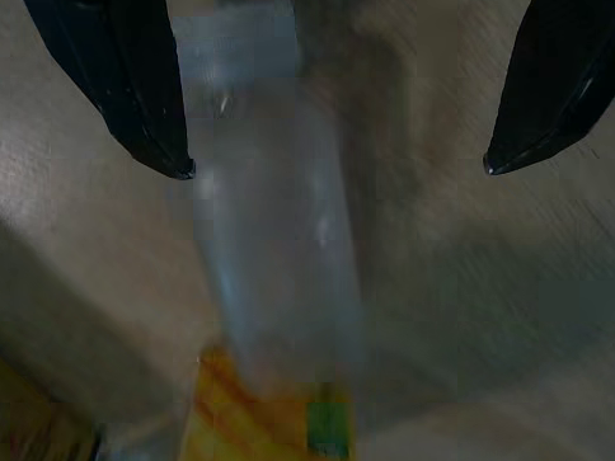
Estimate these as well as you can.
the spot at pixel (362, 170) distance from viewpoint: 187 mm
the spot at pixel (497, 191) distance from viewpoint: 193 mm
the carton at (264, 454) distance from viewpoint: 177 mm
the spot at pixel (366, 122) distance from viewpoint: 178 mm
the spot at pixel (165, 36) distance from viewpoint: 90 mm
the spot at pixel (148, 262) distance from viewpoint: 202 mm
